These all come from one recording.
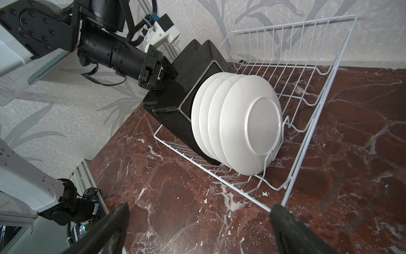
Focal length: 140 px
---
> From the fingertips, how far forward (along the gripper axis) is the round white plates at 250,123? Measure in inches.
7 inches
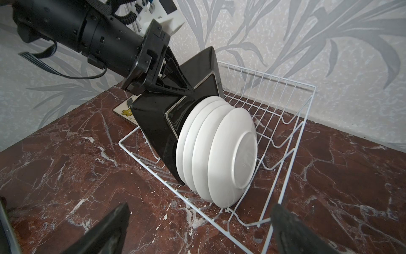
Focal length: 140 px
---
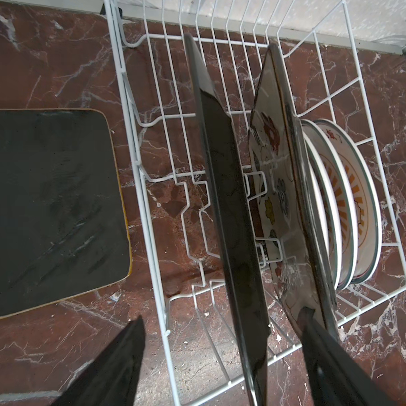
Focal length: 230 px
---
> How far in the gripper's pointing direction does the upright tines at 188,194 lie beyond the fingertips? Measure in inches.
9 inches
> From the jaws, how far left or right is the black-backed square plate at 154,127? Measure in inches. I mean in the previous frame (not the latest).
left by 3 inches
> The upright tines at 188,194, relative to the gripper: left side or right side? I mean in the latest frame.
left
